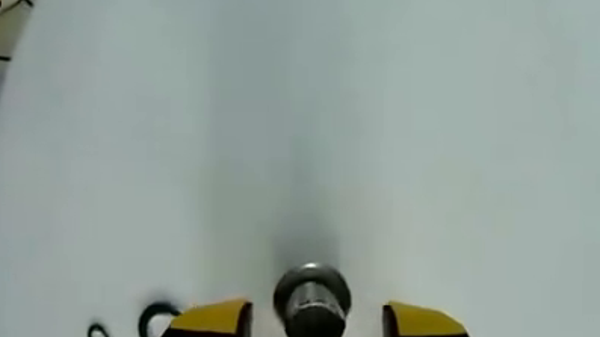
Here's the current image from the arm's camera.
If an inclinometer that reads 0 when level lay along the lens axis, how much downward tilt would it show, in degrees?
75
